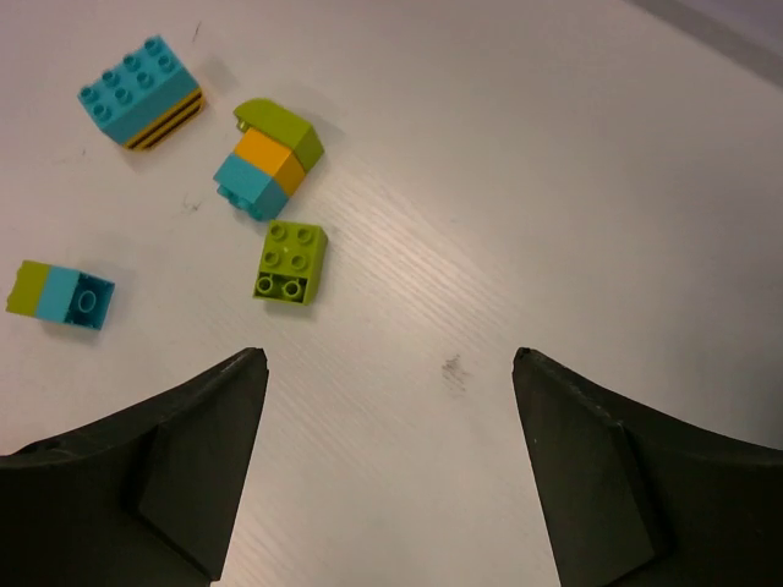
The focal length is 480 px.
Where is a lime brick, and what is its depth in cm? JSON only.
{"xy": [31, 275], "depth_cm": 27.4}
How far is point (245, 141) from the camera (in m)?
0.28
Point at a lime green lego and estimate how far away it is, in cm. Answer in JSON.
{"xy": [295, 247], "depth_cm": 27.5}
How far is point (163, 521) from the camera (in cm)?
8.5
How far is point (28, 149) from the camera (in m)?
0.33
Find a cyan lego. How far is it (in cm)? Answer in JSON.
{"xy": [251, 190], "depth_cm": 27.2}
